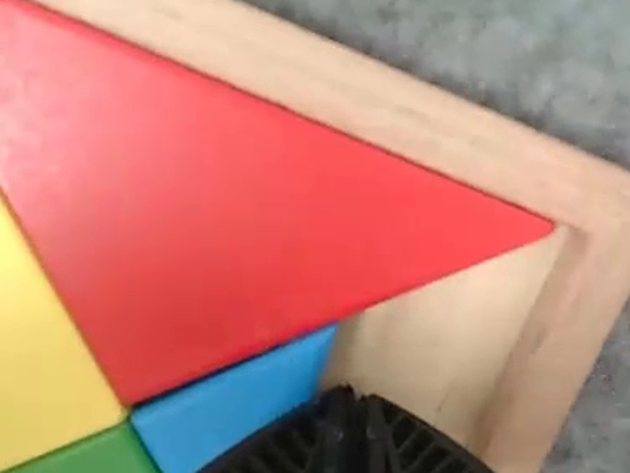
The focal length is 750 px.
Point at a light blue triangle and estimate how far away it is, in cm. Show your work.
Position in the image: (232, 402)
Edge pixels: (147, 451), (326, 361)
Apparent size = sqrt((326 - 147)^2 + (451 - 361)^2) = 200 px
Real size ≈ 2.9 cm
Depth = focal length * real size / apparent size = 750 * 2.9 / 200 = 10.9 cm
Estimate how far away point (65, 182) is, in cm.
10.1
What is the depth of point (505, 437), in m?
0.12
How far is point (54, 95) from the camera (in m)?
0.10
